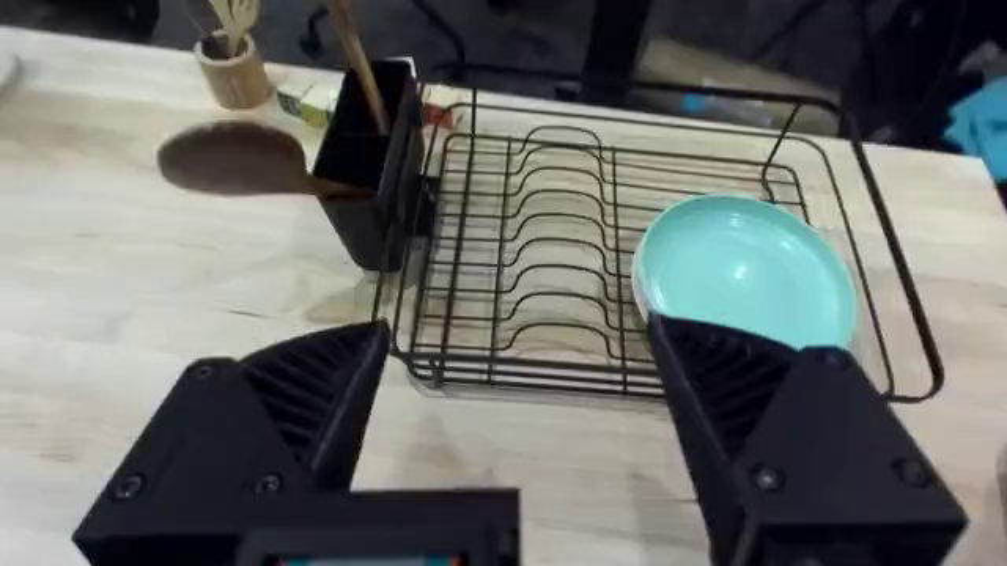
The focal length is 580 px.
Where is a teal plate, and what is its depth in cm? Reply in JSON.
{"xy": [740, 269], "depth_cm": 49.6}
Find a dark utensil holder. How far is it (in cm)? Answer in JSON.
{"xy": [368, 159], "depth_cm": 47.8}
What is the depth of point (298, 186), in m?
0.36
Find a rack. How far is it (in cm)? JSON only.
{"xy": [509, 307], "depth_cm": 51.1}
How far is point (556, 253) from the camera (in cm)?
54.5
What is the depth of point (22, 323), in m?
0.47
